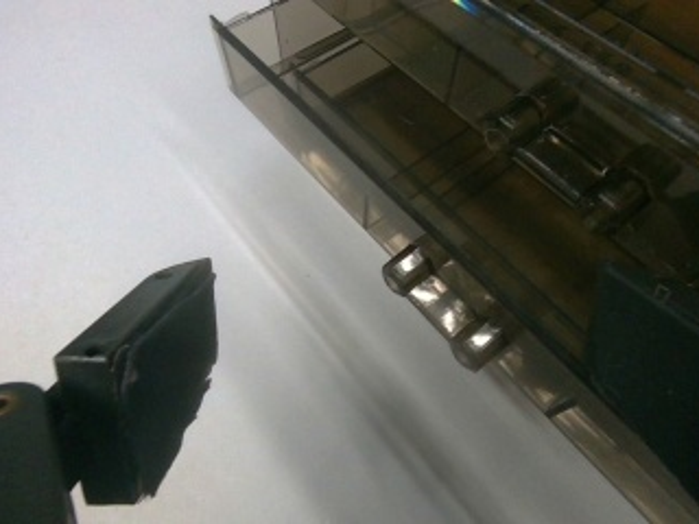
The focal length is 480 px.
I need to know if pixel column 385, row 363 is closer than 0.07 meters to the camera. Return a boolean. false
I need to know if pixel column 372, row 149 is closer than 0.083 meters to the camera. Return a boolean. false
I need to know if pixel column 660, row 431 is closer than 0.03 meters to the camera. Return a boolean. false
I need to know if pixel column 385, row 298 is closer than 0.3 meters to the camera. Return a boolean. true
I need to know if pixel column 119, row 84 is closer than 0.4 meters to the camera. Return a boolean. true
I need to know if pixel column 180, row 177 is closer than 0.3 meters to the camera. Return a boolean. true
